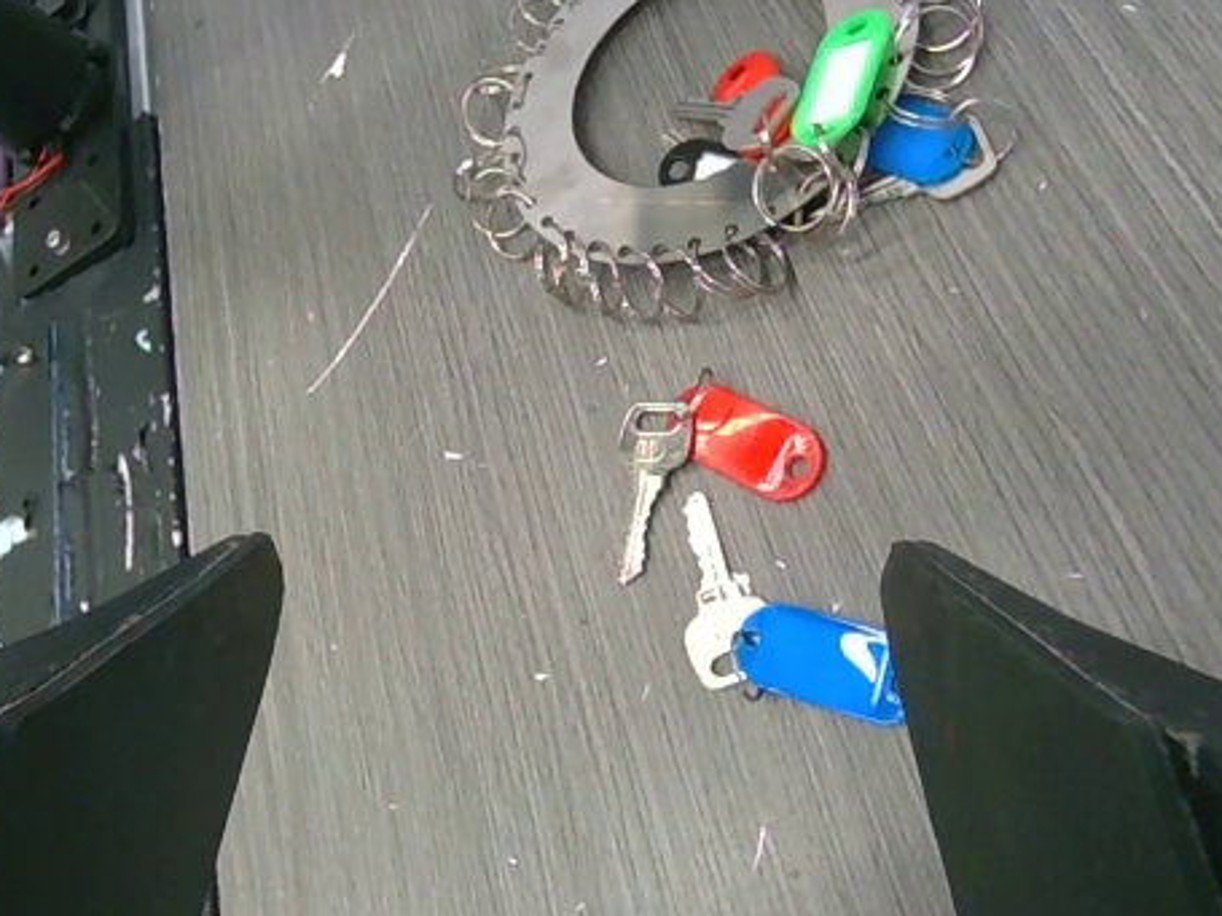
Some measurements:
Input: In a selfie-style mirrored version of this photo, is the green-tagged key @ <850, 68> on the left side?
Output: yes
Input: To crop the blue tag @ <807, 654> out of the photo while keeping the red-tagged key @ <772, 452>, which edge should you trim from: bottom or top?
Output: bottom
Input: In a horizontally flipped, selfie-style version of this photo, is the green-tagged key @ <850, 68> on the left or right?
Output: left
